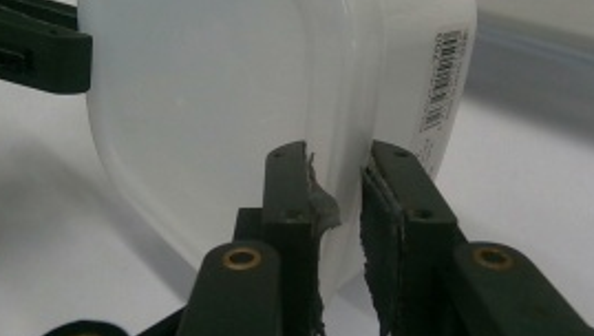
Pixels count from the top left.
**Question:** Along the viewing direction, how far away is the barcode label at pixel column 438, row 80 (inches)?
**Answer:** 5.3 in.

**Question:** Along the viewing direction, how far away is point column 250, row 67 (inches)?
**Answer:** 5.0 in.

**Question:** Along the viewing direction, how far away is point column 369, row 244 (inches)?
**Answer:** 3.7 in.

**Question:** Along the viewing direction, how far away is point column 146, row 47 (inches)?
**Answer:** 6.5 in.

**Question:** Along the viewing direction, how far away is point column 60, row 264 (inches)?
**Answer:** 9.7 in.

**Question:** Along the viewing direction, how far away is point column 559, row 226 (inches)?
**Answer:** 7.3 in.

